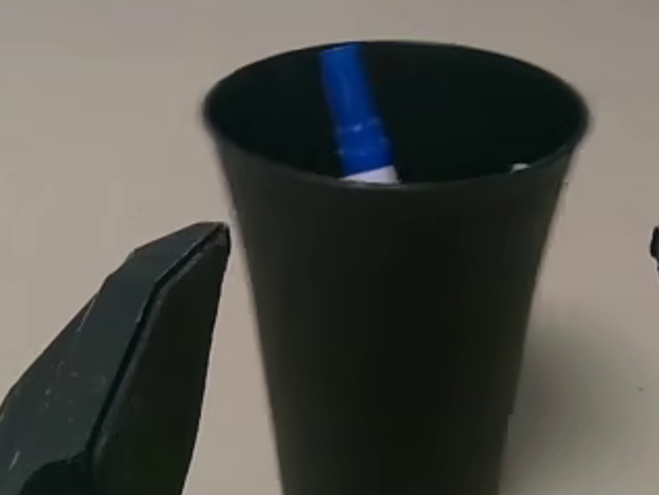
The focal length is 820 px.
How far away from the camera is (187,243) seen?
0.113 meters

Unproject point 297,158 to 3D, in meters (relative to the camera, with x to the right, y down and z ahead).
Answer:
(-0.008, -0.023, 0.208)

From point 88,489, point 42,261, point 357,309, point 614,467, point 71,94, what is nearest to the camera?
point 88,489

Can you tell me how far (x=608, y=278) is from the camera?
31.7cm

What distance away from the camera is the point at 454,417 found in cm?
18.6

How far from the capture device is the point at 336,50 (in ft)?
0.671

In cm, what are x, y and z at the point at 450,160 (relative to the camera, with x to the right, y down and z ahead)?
(3.1, -2.3, 21.0)

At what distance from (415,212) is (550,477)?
122 mm

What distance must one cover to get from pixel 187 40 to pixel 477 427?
461 millimetres

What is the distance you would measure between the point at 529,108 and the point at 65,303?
19.8cm

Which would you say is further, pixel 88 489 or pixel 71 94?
pixel 71 94

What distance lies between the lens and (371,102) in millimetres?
209

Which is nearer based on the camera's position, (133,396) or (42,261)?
(133,396)

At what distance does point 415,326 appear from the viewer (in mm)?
165

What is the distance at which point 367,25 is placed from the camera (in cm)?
61.5

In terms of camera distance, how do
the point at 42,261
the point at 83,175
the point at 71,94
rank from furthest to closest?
the point at 71,94 > the point at 83,175 > the point at 42,261

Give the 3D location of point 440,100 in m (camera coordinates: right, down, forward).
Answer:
(0.029, -0.038, 0.209)

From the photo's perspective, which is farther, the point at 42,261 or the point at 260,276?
the point at 42,261

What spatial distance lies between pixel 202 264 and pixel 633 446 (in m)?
0.178

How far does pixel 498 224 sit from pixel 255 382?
13.8 cm

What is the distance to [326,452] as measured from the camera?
0.194 m

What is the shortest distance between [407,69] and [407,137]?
1.8cm

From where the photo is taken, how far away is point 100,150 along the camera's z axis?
430mm
